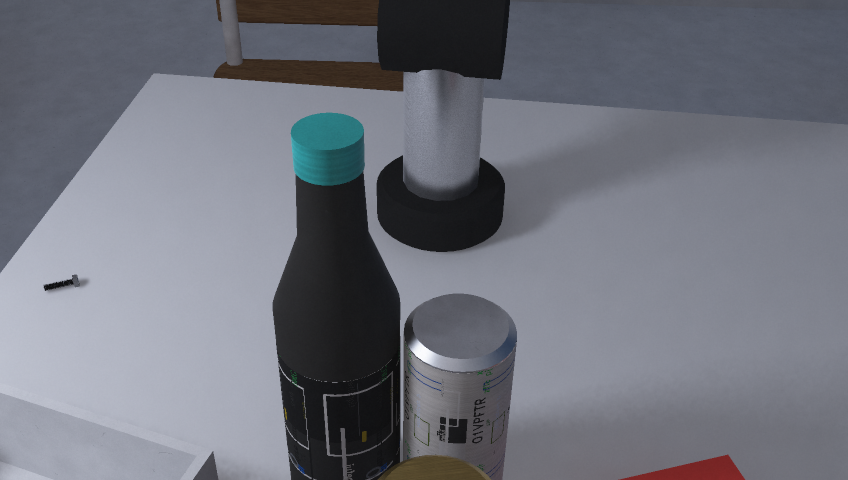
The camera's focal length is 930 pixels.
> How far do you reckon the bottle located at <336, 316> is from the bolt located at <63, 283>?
0.323m
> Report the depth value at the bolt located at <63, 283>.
0.655m
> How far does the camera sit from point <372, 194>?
0.758m
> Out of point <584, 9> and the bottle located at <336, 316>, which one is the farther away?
point <584, 9>
